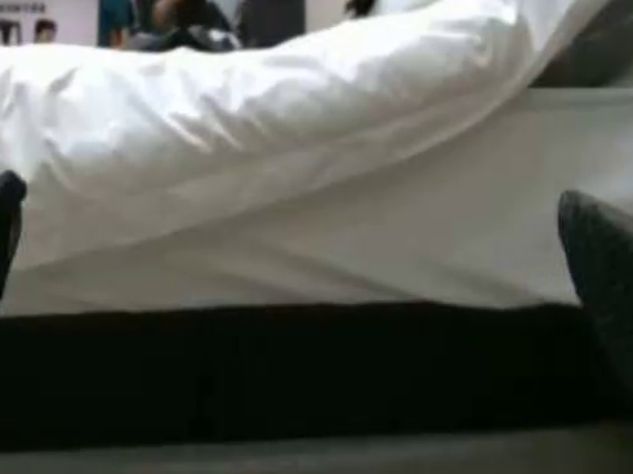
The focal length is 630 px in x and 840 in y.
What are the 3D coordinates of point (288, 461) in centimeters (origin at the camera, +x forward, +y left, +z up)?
(74.9, 3.5, -20.0)

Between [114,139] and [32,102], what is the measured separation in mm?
96

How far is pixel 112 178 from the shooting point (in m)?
0.64

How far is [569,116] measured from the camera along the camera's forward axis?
0.81 meters

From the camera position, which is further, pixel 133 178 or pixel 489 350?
pixel 489 350

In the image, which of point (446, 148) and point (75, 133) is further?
point (446, 148)

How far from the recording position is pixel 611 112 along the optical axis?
825 mm

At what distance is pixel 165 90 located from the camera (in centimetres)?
67.0

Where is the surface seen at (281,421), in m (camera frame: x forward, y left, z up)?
(0.774, 0.044, -0.170)

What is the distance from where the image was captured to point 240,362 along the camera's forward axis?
75.1cm

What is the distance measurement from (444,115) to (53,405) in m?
0.52

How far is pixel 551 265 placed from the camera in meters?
0.79

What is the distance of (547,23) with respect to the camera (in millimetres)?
784

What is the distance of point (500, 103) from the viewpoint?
75.5 cm

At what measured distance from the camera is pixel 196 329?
0.73m

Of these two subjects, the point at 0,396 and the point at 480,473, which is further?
the point at 480,473

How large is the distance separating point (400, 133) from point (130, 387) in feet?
1.26

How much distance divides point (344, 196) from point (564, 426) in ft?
1.28

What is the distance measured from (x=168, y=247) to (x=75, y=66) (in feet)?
0.61

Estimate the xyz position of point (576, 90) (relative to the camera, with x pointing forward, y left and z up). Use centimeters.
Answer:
(81.4, -31.9, 13.6)

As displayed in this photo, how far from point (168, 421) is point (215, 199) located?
0.22m
